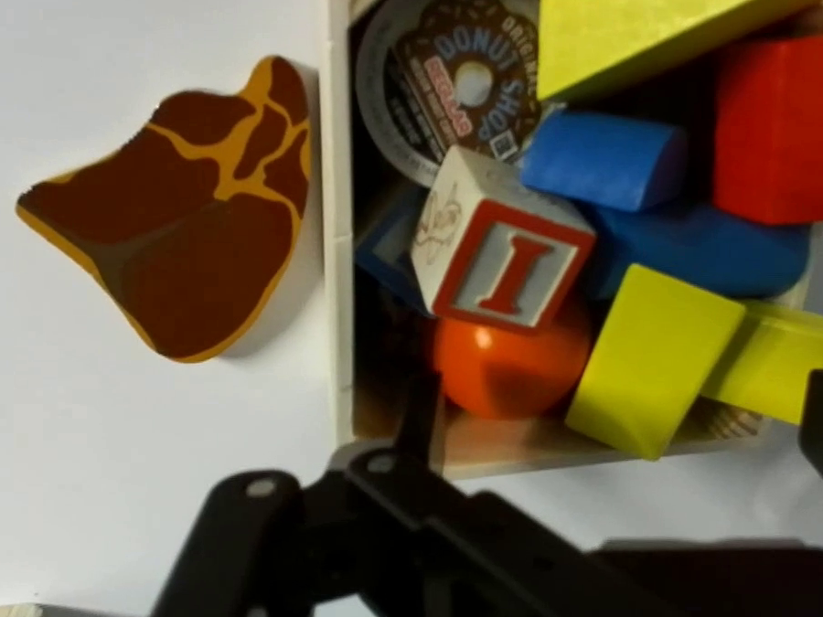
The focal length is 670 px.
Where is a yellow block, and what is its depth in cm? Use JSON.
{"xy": [796, 360], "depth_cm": 17.0}
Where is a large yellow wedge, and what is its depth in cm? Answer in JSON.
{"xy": [643, 34], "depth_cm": 13.7}
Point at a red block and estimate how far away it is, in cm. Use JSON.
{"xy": [821, 125], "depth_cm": 14.8}
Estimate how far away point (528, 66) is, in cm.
15.4
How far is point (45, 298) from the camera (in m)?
0.19
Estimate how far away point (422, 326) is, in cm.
20.6
